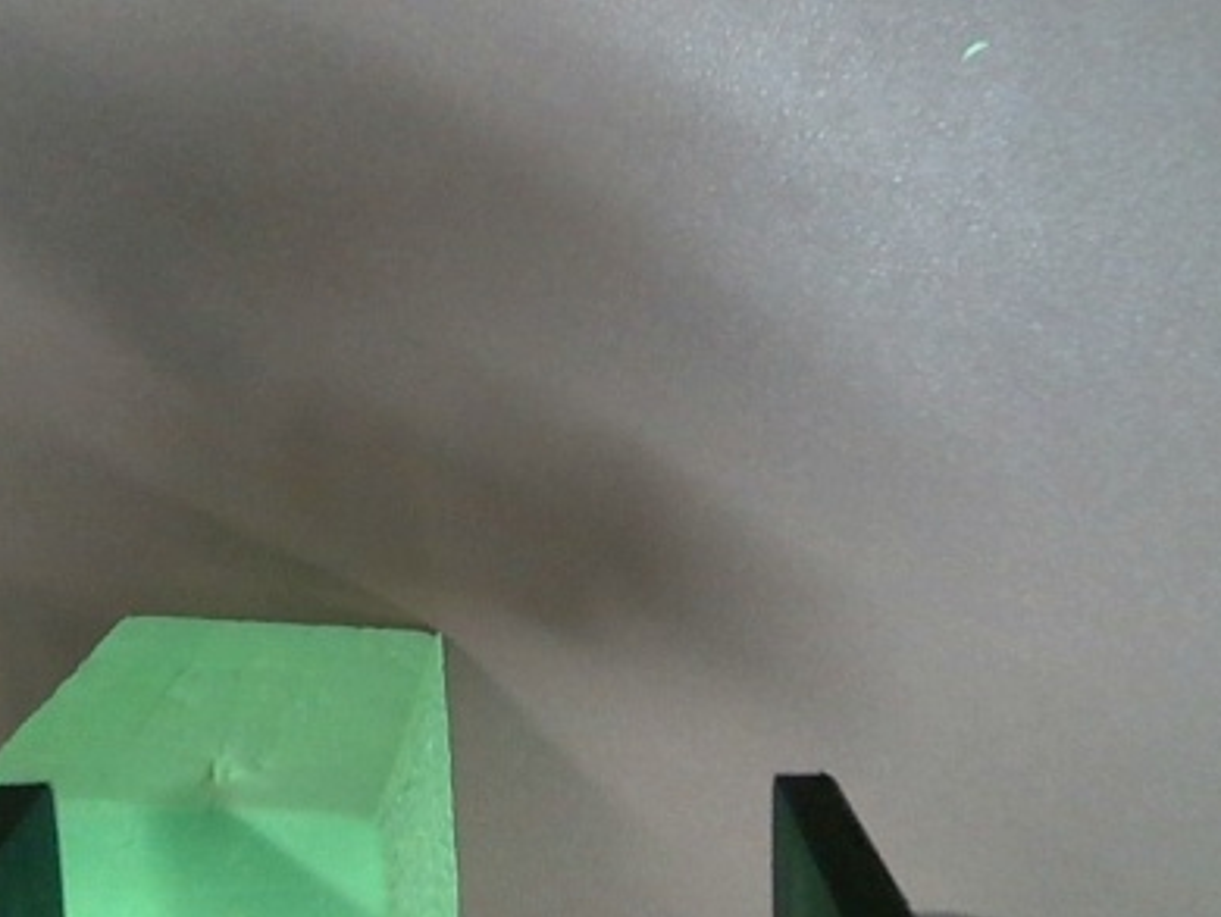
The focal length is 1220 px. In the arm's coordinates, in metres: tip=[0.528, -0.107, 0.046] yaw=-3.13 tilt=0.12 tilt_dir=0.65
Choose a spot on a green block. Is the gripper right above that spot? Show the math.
Green block: at (245, 771)
Where the gripper would land: (432, 747)
Error right in the picture ≈ -0.024 m
Error up in the picture ≈ 0.001 m
Picture right, in the arm's axes = (cos(yaw), sin(yaw)) = (cos(-3.13), sin(-3.13)) = (-1.000, -0.012)
Picture up, in the arm's axes = (-sin(yaw), cos(yaw)) = (0.012, -1.000)
Move = error right × picture right + error up × picture up = -0.024 × (-1.000, -0.012) + 0.001 × (0.012, -1.000) = (0.024, -0.001) m
New position = tip + move = (0.528, -0.107) + (0.024, -0.001) = (0.552, -0.108) m
Length of the move = √(0.024² + (-0.001)²) = 0.024 m
Lined up (within 0.02 m)? 0.024 ≥ 0.02, so no
